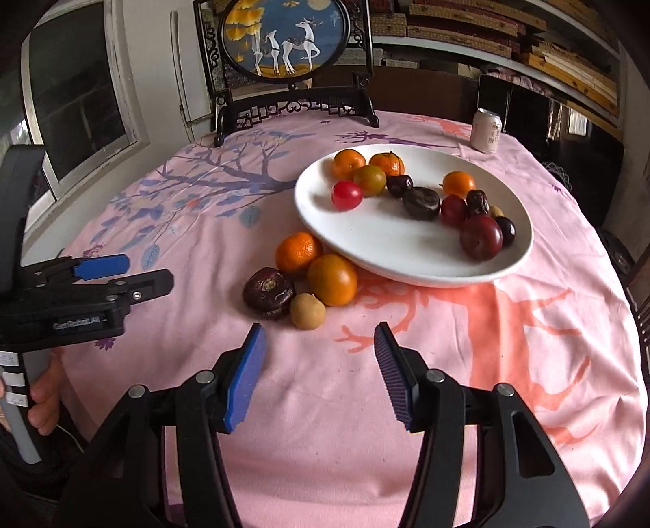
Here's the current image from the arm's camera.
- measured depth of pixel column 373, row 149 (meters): 0.318
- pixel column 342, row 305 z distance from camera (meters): 0.176
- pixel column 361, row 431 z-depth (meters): 0.120
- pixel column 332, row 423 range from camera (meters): 0.125
